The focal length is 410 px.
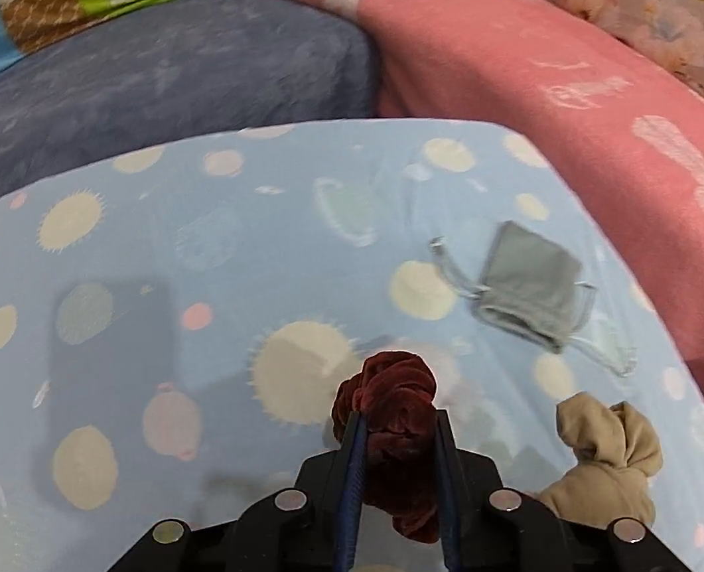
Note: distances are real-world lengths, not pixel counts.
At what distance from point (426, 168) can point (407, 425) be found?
28.1 centimetres

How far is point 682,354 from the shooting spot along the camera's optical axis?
0.376 meters

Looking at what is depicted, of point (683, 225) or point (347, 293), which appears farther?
point (683, 225)

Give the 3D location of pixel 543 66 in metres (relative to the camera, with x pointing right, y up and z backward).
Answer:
(0.245, 0.300, -0.446)

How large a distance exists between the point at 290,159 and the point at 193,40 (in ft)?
1.223

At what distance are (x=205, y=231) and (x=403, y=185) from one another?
0.160 meters

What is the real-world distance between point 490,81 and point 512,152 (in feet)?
0.428

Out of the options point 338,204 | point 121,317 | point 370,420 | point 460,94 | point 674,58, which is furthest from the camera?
point 674,58

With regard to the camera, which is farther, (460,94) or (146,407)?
(460,94)

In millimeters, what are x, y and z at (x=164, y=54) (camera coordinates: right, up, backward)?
(-275, 332, -474)

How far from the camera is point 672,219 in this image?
0.339m

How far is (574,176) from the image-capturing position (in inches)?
16.22

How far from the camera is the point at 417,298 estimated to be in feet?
0.865

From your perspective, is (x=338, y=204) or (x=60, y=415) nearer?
(x=60, y=415)

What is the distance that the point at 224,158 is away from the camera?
0.322m

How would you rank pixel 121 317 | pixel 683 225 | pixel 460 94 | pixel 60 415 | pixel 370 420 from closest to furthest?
pixel 370 420
pixel 60 415
pixel 121 317
pixel 683 225
pixel 460 94

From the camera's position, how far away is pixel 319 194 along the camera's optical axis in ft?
1.011

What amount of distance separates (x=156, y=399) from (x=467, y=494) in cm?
19.1

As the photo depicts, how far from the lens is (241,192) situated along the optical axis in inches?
11.86

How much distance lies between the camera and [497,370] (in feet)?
0.789

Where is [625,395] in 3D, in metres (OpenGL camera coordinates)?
(0.196, -0.077, -0.239)

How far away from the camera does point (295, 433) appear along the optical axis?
0.206 metres

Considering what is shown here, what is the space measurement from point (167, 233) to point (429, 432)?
0.241 m
